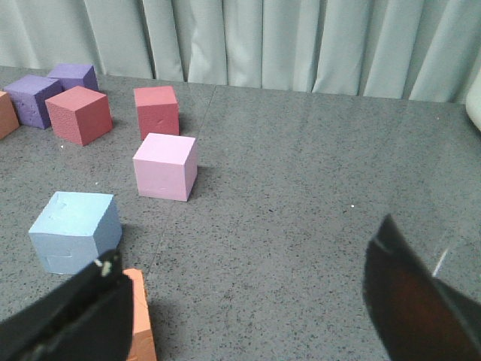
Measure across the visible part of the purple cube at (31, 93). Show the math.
Physical size: about 7.7 cm
Opposite edges: (25, 124), (35, 76)
Size in pixels = sqrt((35 - 25)^2 + (124 - 76)^2) = 49 px
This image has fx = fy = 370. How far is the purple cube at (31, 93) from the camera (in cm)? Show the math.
Depth = focal length * physical size / size in pixels = 370 * 7.7 / 49 = 58.1 cm
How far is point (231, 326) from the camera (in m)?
0.343
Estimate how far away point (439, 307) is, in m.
0.077
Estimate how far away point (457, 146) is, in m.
0.609
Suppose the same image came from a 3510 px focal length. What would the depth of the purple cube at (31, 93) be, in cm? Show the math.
Depth = focal length * physical size / size in pixels = 3510 * 7.7 / 49 = 551.6 cm
